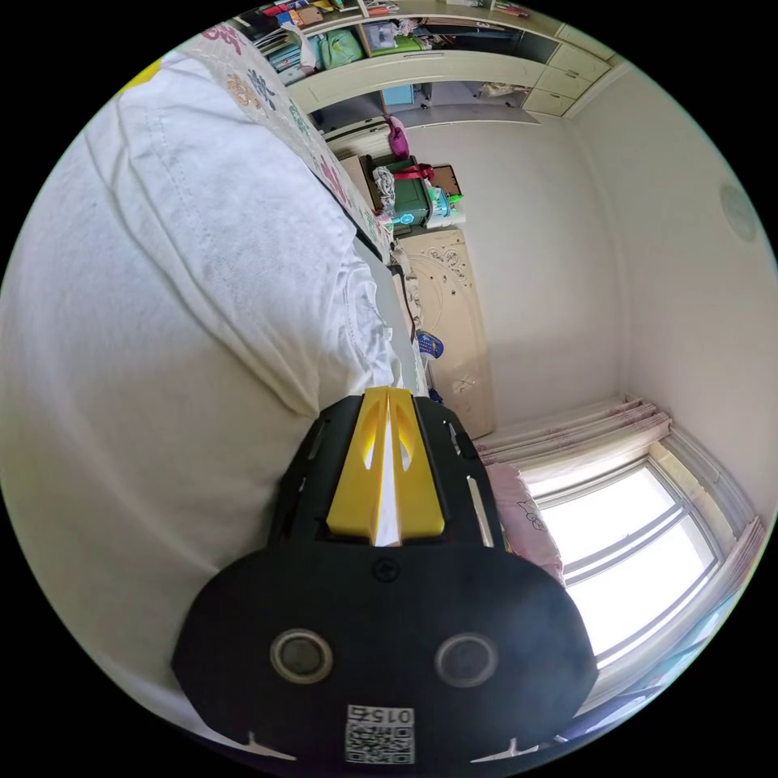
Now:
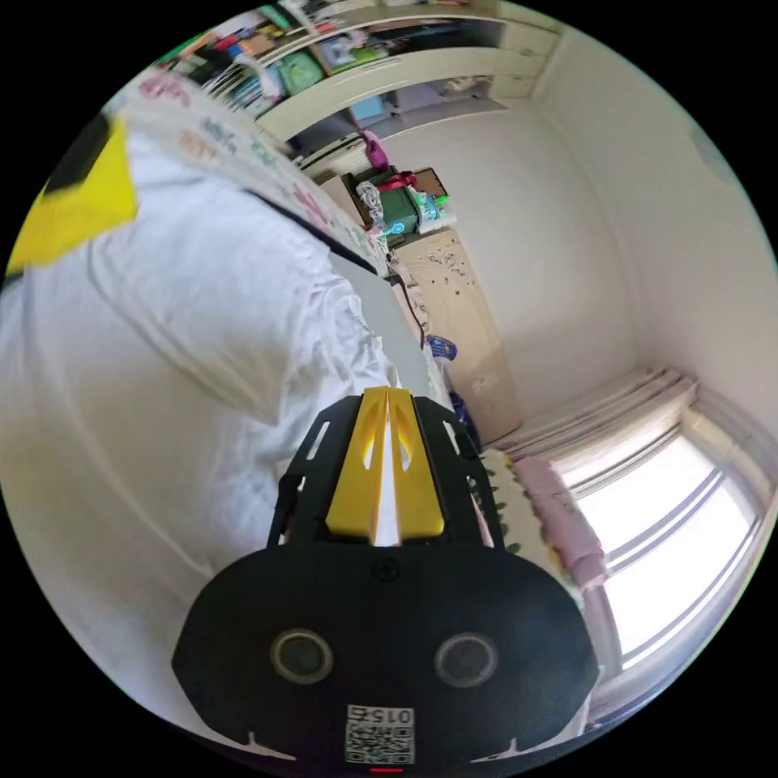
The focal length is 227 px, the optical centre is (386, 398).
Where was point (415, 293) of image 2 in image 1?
[412, 286]
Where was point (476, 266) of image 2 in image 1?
[475, 270]
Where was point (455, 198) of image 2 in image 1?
[467, 199]
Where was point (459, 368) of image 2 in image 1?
[442, 366]
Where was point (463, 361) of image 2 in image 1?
[447, 361]
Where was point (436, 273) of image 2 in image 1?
[436, 270]
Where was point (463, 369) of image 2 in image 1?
[445, 368]
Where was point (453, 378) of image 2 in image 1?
[434, 375]
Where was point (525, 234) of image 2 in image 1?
[529, 248]
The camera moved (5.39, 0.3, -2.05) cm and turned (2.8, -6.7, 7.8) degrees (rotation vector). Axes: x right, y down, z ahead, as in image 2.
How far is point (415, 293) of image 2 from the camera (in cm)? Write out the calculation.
In image 1: (412, 286)
Lens distortion: small
With the camera's turn undone = (412, 286) rotated by (-2.8, 6.7, -7.8) degrees = (424, 294)
Parallax in x = 424 - 415 = 9 px, too small to triangulate
Depth by eye ≈ 173.8 cm
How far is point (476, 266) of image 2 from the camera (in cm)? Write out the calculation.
In image 1: (475, 270)
Lens distortion: too large to triangulate
Depth by eye ≈ 195.7 cm
